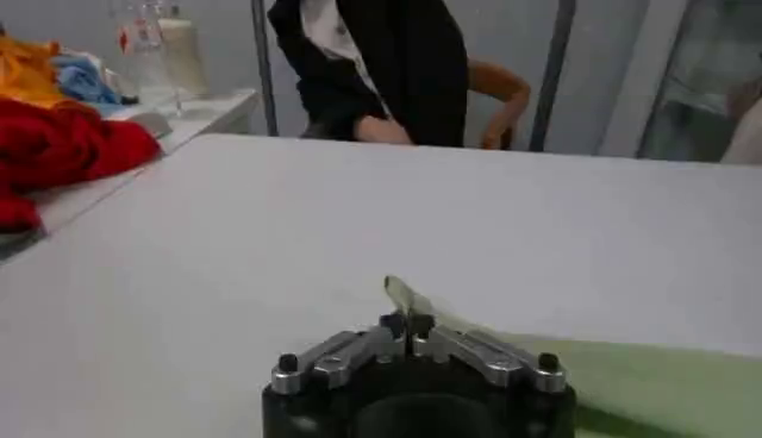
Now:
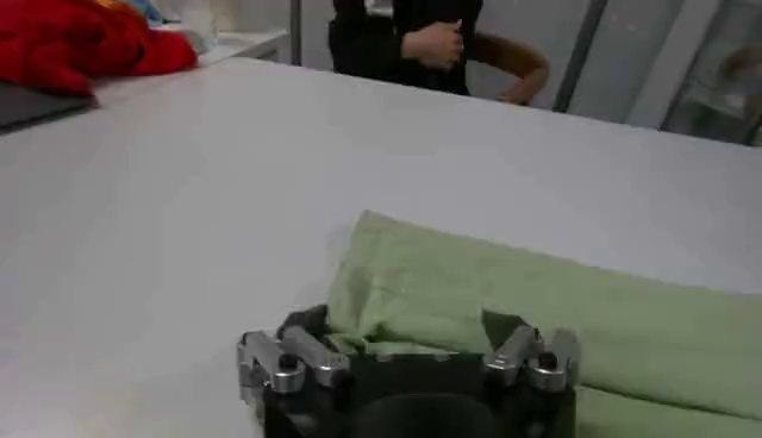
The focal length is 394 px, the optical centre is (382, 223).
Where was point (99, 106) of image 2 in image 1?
[47, 234]
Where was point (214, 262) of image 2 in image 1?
out of view
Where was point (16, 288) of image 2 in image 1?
out of view
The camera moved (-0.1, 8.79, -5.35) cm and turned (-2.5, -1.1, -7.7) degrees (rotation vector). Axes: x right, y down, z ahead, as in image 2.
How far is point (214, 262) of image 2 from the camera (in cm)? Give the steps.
Same point in image 1: out of view, so can't triangulate
Estimated depth ≈ 27.8 cm
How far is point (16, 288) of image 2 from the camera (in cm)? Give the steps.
Same point in image 1: out of view, so can't triangulate
Estimated depth ≈ 24.3 cm
